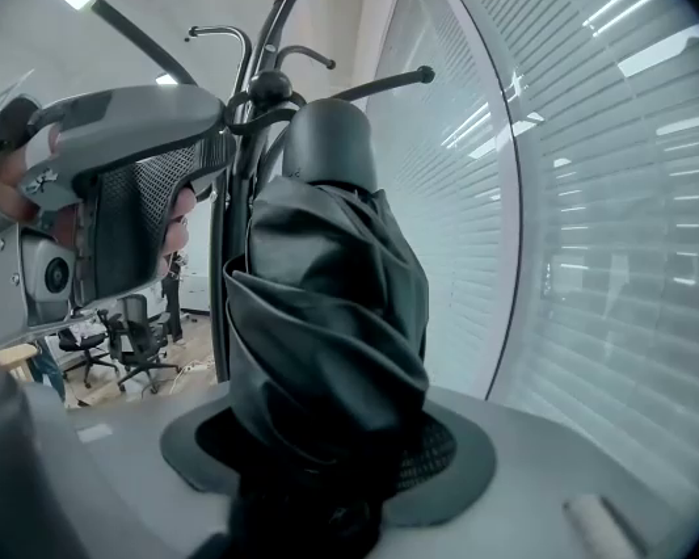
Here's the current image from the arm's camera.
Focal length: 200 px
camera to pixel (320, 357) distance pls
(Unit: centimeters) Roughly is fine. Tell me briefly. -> The camera is separated from pixel (320, 357) by 6 cm.
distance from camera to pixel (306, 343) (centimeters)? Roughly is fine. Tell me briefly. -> Pixel (306, 343) lies at roughly 6 cm from the camera.
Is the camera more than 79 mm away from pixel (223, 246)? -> Yes.
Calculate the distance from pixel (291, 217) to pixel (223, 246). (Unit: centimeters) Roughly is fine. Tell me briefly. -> The distance separating pixel (291, 217) and pixel (223, 246) is roughly 14 cm.
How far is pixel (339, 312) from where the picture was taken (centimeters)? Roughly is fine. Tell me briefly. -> In camera coordinates, pixel (339, 312) has a depth of 7 cm.
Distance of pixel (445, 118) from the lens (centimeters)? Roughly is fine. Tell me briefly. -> Seen from the camera, pixel (445, 118) lies at a depth of 32 cm.
